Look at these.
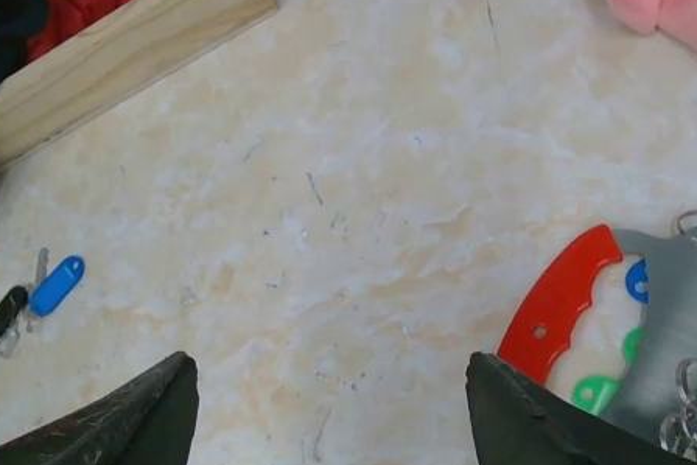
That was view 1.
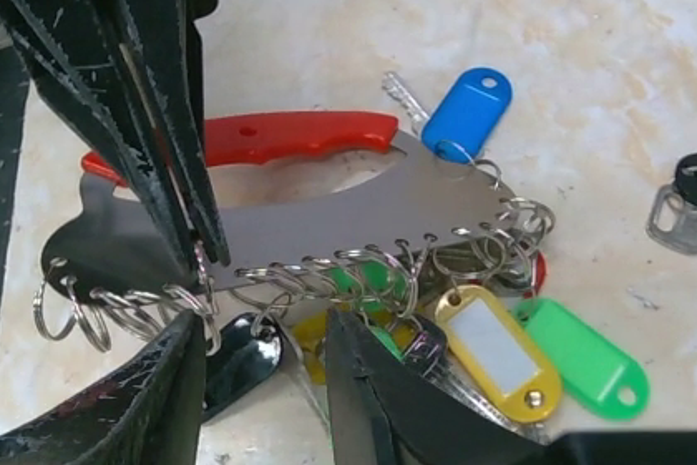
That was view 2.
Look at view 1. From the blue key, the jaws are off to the right as seen in the photo.
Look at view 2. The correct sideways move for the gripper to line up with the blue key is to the right.
